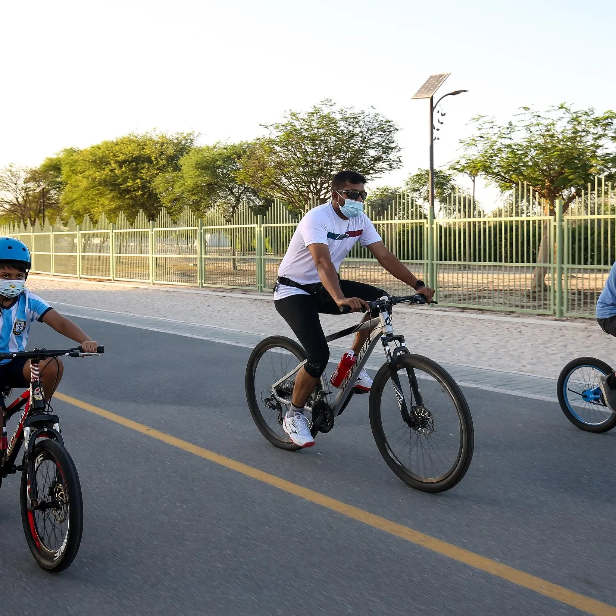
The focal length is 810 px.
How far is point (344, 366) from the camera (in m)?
5.375
